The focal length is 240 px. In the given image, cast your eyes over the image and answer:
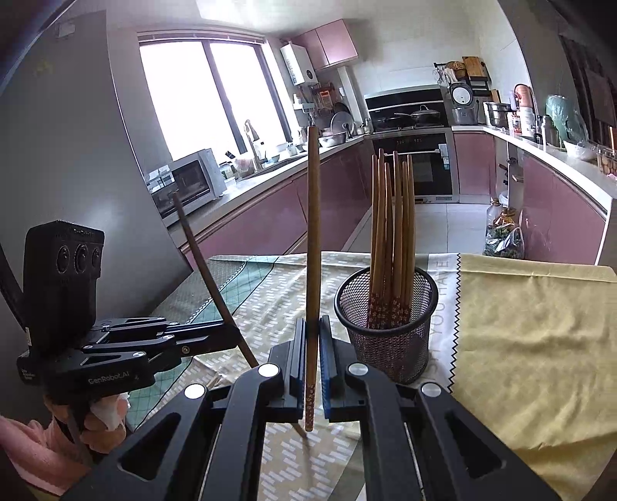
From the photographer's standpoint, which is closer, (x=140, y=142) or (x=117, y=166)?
(x=117, y=166)

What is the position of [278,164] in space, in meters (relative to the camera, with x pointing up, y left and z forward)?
(0.803, 0.240, 1.726)

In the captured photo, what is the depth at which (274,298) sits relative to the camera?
39.9cm

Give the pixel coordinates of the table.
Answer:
(531,338)

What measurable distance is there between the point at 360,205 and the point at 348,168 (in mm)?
390

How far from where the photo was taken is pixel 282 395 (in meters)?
0.073

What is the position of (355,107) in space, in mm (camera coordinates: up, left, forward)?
(1916, -549, 2341)

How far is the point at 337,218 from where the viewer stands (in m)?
1.696

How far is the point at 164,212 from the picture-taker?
33.22 inches

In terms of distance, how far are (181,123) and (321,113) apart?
1697 millimetres

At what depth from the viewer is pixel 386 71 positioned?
6.331 ft

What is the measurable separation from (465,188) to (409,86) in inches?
52.47

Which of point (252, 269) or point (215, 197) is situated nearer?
point (252, 269)

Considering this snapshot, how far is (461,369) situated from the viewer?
19.4 centimetres

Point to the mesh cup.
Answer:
[386,328]

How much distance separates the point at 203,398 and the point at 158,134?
1.509 m

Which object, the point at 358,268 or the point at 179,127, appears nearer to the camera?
the point at 358,268

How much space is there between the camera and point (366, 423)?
0.201ft

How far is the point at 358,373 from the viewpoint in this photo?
0.251 ft
